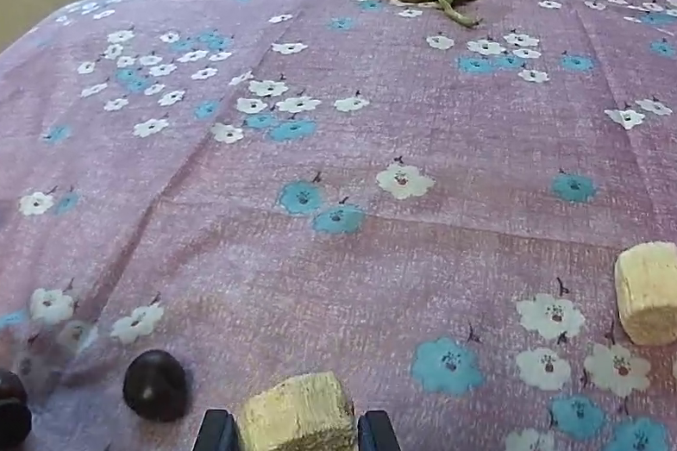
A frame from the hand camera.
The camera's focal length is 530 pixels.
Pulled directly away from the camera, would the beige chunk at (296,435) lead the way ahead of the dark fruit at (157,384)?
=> No
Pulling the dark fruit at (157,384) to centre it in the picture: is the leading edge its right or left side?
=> Right
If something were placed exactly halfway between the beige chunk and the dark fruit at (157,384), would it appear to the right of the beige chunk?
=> No
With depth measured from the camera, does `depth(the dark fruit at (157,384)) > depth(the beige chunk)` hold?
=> Yes
